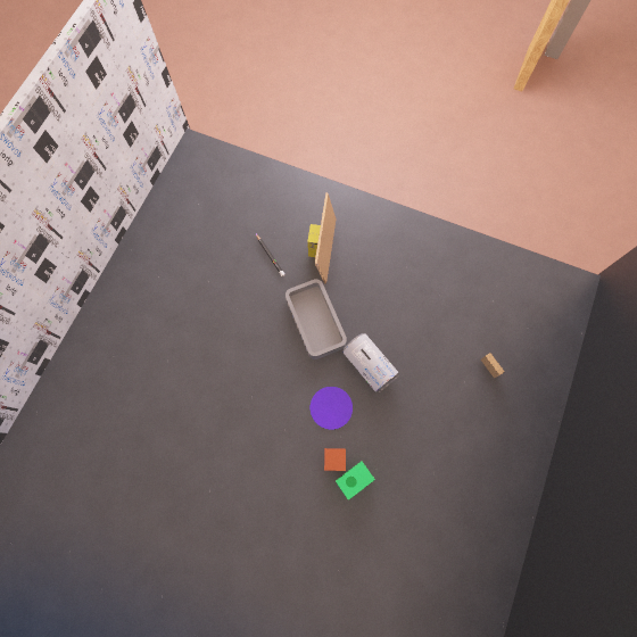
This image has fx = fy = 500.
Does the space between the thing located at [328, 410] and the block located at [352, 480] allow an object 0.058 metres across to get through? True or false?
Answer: true
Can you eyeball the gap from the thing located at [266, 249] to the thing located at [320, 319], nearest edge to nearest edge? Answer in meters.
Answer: 0.047
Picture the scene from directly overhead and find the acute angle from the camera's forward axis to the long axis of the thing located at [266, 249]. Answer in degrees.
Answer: 31
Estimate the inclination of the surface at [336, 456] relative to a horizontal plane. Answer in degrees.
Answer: 0
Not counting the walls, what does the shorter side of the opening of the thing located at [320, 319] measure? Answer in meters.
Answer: 0.075
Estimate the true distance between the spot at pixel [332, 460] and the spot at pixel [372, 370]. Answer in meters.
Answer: 0.205
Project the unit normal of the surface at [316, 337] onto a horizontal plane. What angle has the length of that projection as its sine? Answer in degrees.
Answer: 0
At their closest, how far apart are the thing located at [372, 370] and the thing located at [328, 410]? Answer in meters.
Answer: 0.053
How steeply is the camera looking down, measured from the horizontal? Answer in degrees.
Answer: 72
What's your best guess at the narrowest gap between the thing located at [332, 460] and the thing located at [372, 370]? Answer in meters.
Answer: 0.139
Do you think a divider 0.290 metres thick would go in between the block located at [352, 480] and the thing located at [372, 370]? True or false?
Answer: false
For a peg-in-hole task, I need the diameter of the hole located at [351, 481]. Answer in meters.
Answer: 0.022
